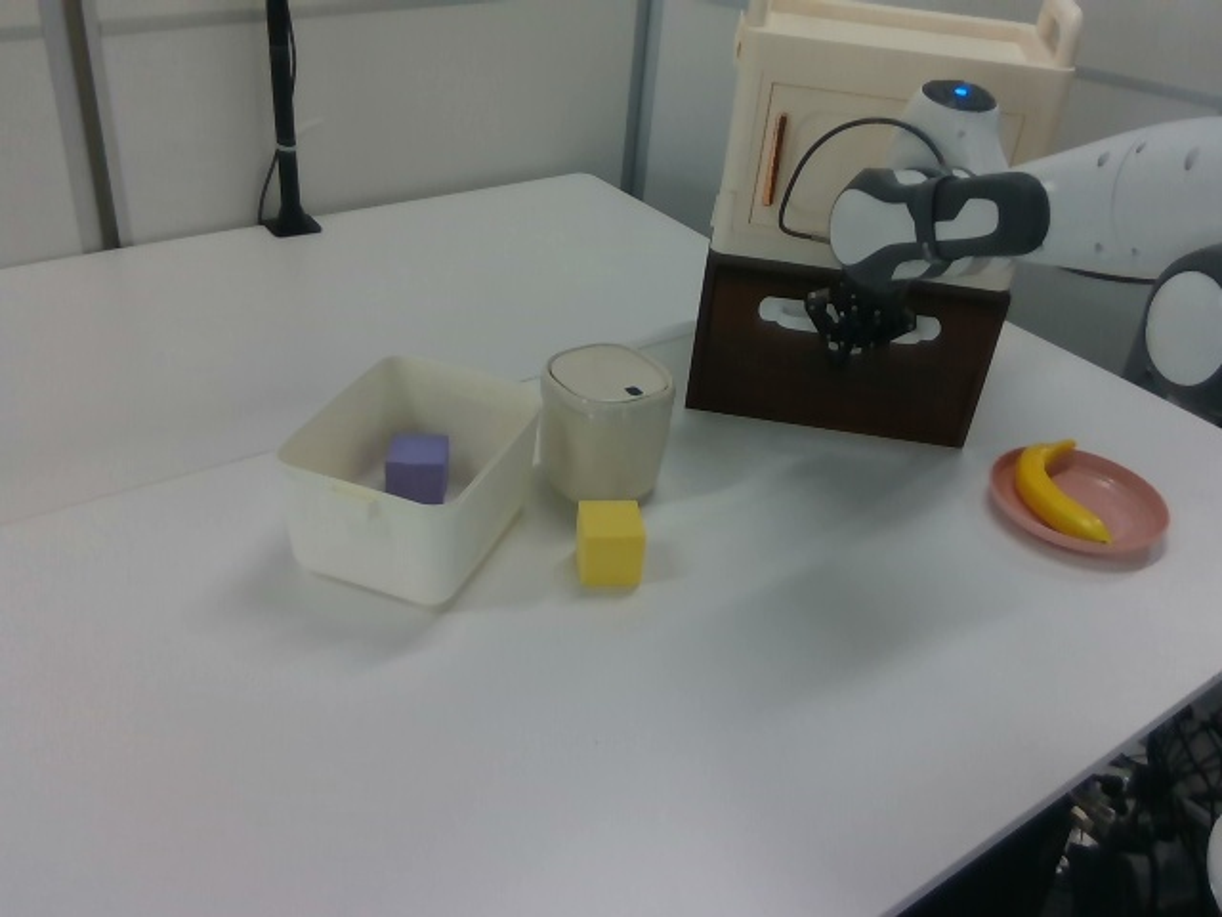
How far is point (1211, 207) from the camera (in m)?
0.73
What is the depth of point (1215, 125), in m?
0.76
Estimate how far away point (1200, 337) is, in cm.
66.9
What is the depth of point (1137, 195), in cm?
78.4
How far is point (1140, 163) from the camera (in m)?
0.79
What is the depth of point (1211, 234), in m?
0.74
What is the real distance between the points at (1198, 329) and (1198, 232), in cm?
11.3
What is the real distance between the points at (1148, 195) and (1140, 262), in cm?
5.2
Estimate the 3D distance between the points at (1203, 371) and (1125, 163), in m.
0.20
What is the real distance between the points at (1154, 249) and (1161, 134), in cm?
7.8
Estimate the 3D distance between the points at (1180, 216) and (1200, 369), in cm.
13.4
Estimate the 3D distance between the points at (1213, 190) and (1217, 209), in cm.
1.2
